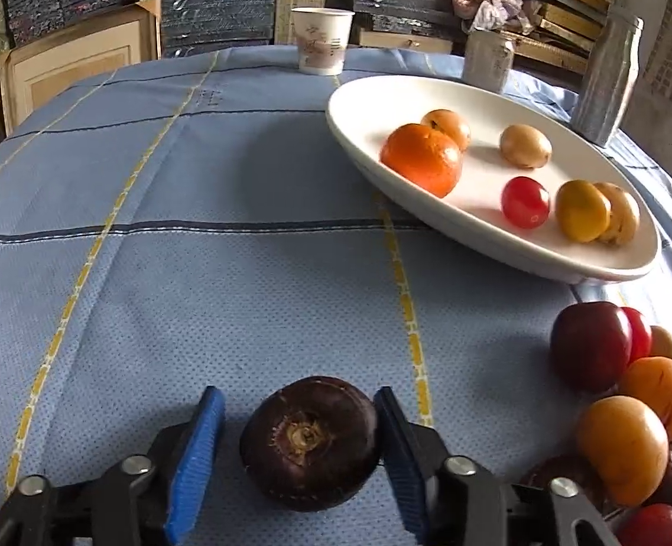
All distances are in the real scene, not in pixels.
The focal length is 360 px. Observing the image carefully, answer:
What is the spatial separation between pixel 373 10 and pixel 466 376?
1306 mm

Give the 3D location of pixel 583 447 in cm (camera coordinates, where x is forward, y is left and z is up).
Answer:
(9.8, -9.3, -5.9)

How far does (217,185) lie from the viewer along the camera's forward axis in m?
0.211

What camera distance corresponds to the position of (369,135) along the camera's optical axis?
24.3 cm

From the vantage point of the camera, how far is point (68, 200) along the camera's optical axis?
194 millimetres

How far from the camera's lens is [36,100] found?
842 mm

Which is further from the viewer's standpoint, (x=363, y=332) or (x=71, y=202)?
(x=71, y=202)

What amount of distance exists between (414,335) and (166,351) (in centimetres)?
10.2

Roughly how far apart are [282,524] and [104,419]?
7.6 centimetres

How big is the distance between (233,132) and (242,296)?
0.170 metres

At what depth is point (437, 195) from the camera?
18.2 centimetres

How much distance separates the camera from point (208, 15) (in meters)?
0.959

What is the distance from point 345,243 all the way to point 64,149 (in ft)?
0.885

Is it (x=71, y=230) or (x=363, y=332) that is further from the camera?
(x=71, y=230)

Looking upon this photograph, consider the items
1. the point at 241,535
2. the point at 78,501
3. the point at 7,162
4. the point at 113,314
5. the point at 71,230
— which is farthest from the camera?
the point at 7,162

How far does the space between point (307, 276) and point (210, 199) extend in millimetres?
82

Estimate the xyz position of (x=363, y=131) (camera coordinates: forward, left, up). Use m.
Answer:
(0.240, -0.021, 0.099)

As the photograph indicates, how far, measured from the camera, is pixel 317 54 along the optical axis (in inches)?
14.89

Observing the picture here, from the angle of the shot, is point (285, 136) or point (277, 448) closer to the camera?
point (277, 448)

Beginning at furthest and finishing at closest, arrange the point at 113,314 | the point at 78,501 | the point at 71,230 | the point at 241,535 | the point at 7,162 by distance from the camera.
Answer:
the point at 7,162, the point at 71,230, the point at 113,314, the point at 241,535, the point at 78,501

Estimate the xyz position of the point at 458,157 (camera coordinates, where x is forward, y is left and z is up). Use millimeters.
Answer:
(180, -66, 62)

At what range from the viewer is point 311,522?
3.71 inches

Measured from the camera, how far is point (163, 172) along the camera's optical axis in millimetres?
219
